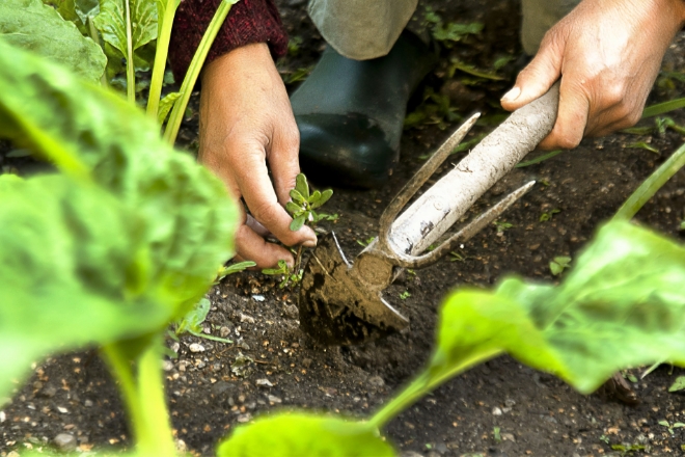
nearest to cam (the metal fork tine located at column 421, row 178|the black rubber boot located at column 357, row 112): The metal fork tine.
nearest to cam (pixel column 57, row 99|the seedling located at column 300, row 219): Pixel column 57, row 99.
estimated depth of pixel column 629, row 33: 82.7cm.
